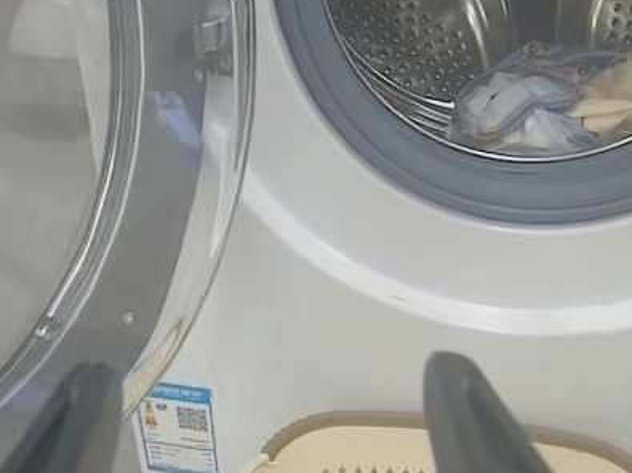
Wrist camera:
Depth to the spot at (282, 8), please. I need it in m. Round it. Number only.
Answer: 0.46
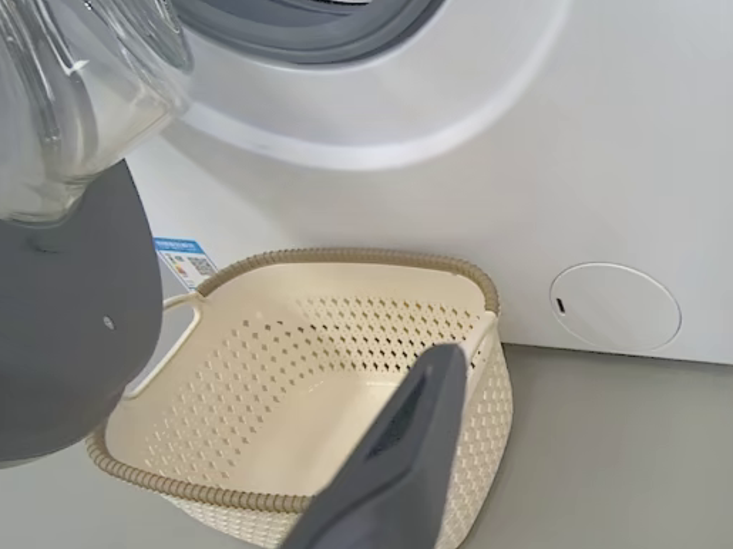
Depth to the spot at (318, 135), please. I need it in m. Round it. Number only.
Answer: 0.55
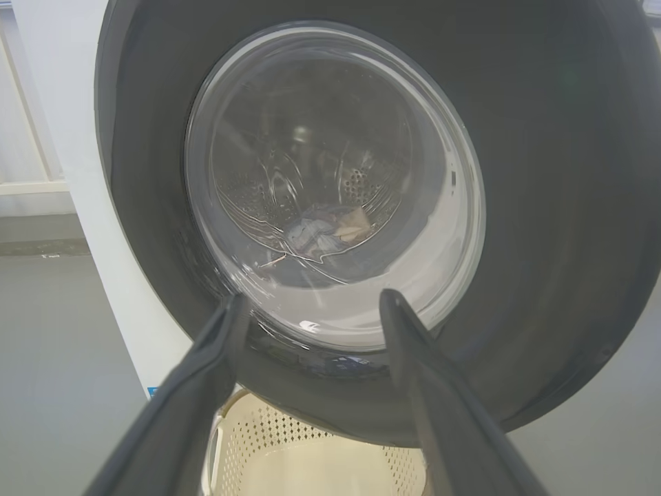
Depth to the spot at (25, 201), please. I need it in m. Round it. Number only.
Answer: 1.05
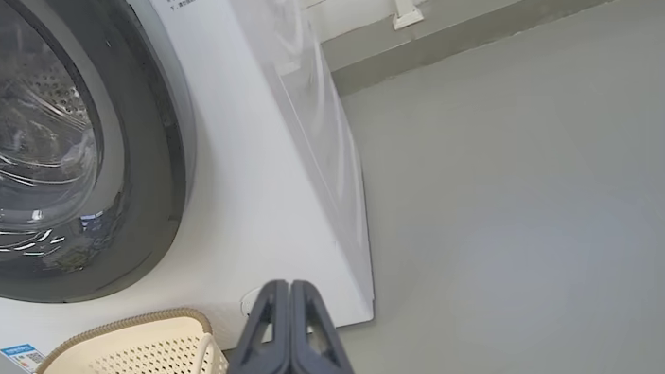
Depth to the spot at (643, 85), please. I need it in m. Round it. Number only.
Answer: 0.84
